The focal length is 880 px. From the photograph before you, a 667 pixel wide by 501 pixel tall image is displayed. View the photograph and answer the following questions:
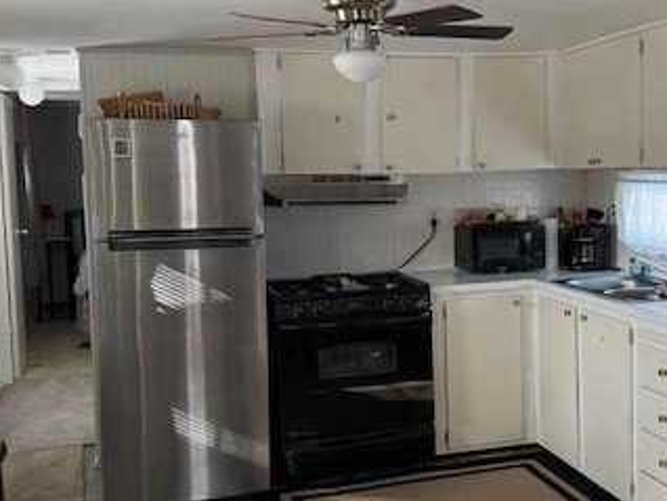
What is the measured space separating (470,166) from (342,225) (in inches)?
31.5

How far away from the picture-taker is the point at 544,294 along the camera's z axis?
4.60 metres

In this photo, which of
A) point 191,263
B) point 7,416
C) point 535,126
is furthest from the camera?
point 7,416

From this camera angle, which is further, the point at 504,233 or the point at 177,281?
the point at 504,233

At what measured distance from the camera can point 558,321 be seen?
175 inches

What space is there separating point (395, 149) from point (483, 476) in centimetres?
178

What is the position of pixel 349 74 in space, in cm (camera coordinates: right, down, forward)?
(6, -59, 295)

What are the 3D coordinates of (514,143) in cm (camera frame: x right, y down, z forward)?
(103, -60, 489)

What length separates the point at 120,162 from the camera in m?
4.02

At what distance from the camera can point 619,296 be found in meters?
4.11

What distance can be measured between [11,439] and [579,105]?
3824 mm

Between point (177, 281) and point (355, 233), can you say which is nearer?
point (177, 281)

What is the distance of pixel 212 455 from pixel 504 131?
7.61ft

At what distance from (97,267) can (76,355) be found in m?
3.87

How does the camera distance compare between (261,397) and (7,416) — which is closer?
(261,397)

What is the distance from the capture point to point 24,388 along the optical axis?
261 inches

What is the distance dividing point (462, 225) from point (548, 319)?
0.81 meters

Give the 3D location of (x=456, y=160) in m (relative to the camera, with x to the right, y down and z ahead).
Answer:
(0.68, -0.50, 4.85)

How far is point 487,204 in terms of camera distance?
5.23m

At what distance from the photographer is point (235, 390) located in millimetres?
4271

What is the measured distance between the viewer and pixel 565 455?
14.7 feet

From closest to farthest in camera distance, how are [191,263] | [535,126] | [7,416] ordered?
1. [191,263]
2. [535,126]
3. [7,416]

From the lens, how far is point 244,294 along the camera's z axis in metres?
4.23
